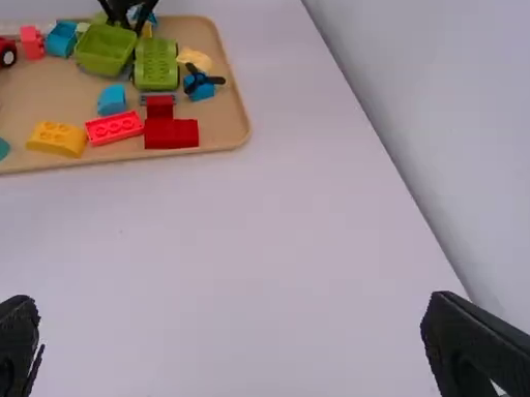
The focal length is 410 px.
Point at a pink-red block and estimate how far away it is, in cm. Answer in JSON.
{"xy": [107, 129], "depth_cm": 48.1}
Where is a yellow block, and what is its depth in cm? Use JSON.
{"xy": [65, 140], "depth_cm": 45.4}
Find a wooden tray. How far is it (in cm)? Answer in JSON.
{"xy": [49, 88], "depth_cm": 52.2}
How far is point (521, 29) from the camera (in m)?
0.374
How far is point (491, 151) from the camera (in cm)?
41.9
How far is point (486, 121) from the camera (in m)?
0.420
